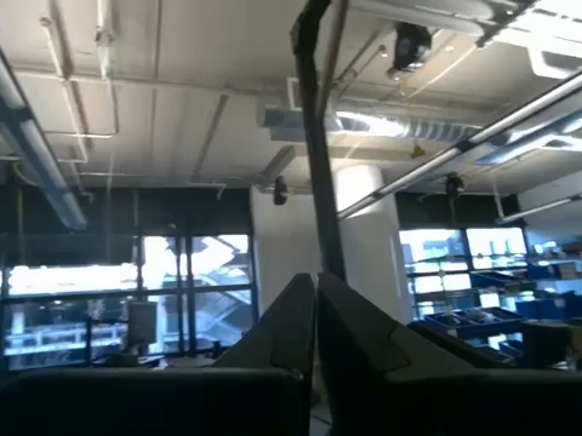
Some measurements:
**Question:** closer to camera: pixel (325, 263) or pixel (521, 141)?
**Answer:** Pixel (325, 263)

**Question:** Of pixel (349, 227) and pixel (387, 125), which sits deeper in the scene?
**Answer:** Pixel (349, 227)

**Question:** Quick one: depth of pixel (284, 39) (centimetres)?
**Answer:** 280 cm

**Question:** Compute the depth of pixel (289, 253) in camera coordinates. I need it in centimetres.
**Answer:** 498 cm

